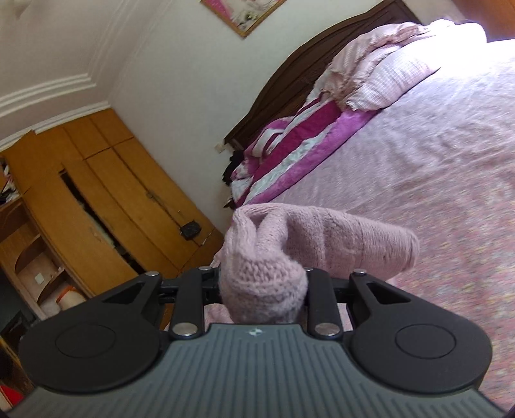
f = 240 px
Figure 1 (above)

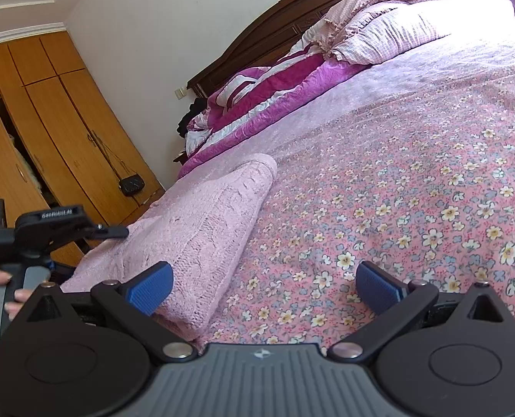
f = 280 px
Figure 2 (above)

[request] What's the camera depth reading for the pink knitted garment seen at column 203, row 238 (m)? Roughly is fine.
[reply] 0.2
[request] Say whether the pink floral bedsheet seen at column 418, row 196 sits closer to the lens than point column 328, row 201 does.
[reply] yes
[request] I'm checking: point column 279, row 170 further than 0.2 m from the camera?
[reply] yes
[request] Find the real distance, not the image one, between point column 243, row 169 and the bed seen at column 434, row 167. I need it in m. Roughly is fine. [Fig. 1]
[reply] 1.8
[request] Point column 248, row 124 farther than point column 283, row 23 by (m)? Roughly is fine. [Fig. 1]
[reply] 0.5
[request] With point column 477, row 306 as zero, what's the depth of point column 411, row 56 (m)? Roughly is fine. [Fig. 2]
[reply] 0.7
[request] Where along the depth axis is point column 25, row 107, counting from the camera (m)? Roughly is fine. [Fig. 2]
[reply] 1.6
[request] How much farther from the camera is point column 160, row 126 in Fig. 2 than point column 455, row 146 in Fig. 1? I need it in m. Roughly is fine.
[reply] 2.2
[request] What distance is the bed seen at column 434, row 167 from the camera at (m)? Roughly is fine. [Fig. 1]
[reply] 0.3
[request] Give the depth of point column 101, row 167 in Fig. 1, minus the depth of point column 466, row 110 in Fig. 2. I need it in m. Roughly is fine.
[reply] 1.9
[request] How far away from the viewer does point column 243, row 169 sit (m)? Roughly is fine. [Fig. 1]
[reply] 2.1
